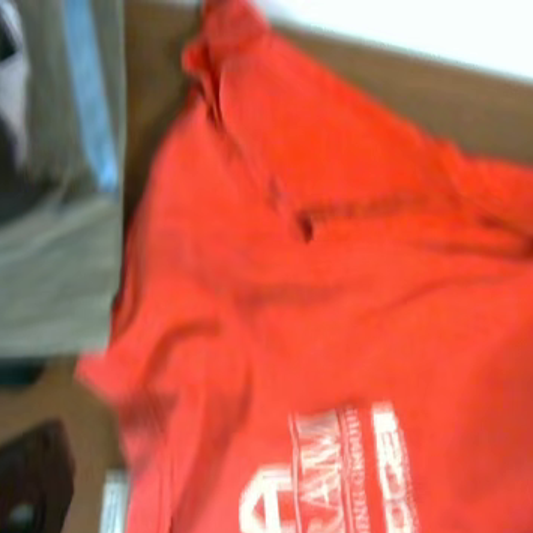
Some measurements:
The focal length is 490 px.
Operator: The fabric near (395, 295): how far in front of the fingers, along the direction the hand points? Report lengths in centimeters.
Robot: 20.2 cm
Operator: Is the fabric near (395, 295) sitting left or right of the fingertips?
Robot: Right
